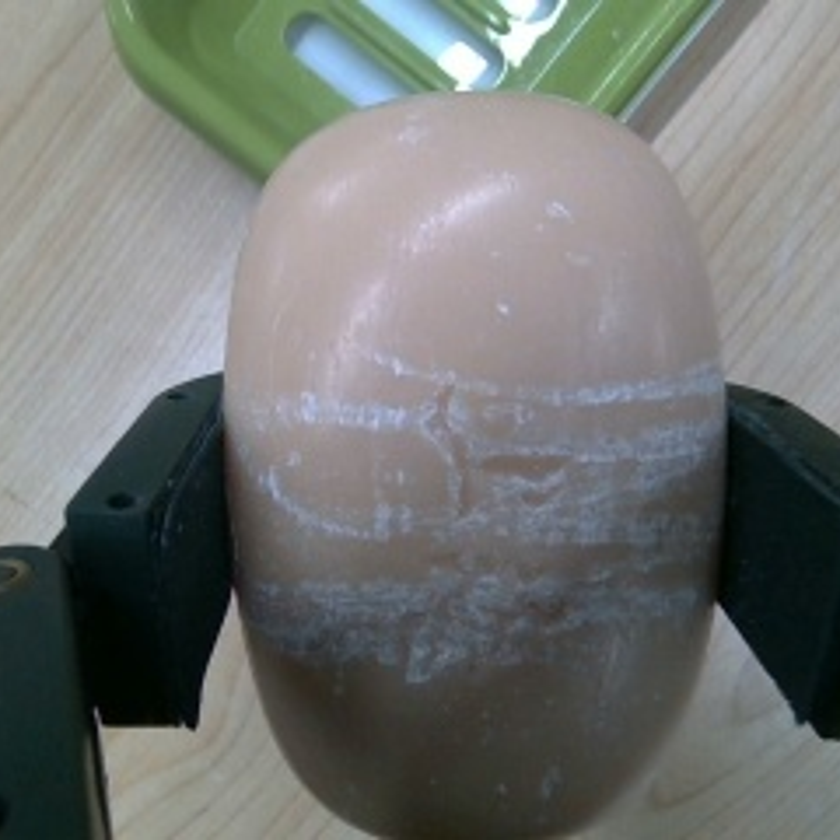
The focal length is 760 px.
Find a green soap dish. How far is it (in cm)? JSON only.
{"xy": [257, 68], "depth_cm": 15.6}
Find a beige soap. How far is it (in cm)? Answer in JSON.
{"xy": [474, 376], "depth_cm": 6.6}
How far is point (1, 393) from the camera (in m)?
0.184
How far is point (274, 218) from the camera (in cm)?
7.4
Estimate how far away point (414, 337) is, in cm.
6.7
